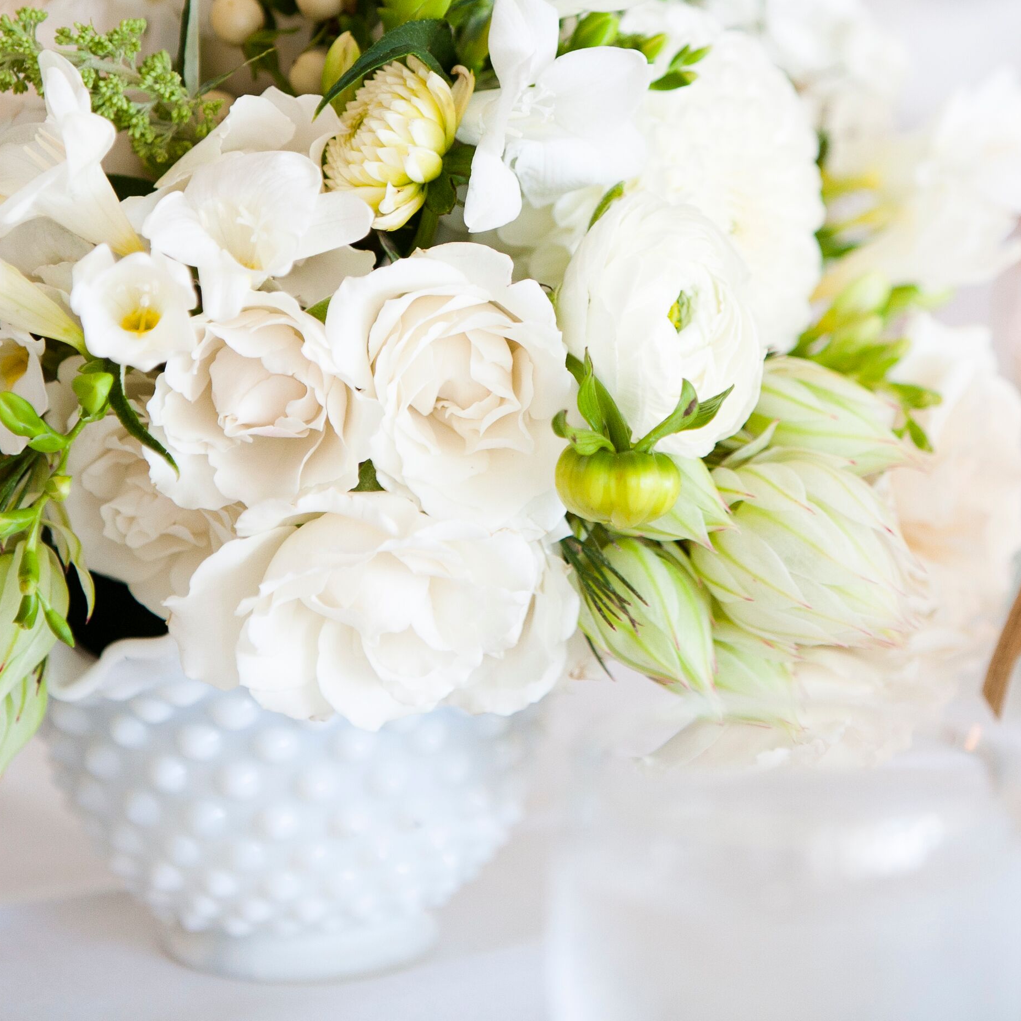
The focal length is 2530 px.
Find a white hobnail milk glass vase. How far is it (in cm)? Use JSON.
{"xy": [278, 813], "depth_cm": 49.0}
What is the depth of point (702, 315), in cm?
44.0
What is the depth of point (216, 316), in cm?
43.3
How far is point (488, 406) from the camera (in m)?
0.443
